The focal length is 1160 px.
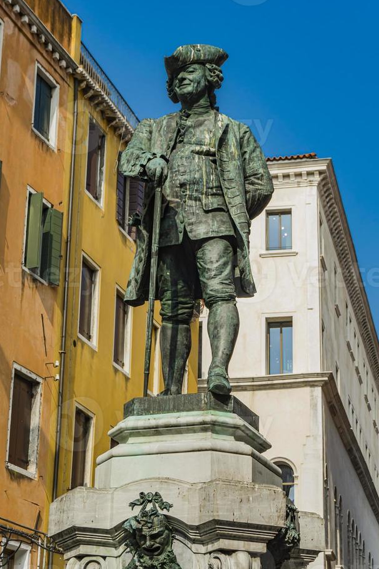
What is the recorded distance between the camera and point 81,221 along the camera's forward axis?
2799 centimetres

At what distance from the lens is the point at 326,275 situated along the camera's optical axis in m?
44.4

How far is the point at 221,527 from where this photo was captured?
25.3 ft

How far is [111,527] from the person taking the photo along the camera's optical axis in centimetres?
808

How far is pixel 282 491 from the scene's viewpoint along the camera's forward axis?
314 inches

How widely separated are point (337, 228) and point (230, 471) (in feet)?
134

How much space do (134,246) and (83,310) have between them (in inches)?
186

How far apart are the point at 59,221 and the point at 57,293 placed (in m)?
1.66

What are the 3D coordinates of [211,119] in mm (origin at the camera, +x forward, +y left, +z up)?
(9750, -182, 1392)

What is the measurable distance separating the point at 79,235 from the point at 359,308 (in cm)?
3143

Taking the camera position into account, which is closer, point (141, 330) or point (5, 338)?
point (5, 338)

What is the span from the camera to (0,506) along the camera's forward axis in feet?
73.6

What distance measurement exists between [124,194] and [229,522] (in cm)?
2422

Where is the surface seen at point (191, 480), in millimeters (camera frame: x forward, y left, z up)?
(8148, -11, -1379)

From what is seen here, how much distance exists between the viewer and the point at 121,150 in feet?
102

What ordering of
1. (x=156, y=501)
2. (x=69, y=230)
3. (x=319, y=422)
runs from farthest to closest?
(x=319, y=422) → (x=69, y=230) → (x=156, y=501)

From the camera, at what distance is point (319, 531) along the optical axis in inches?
364

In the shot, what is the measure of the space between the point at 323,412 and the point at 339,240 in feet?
37.9

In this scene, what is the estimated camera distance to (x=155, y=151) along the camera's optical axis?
31.9ft

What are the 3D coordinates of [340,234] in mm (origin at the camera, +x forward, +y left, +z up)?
(49133, -6419, 2126)

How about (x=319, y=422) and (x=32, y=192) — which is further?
(x=319, y=422)

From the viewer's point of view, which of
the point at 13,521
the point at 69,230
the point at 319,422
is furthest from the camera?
the point at 319,422

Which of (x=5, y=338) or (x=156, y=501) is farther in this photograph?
(x=5, y=338)
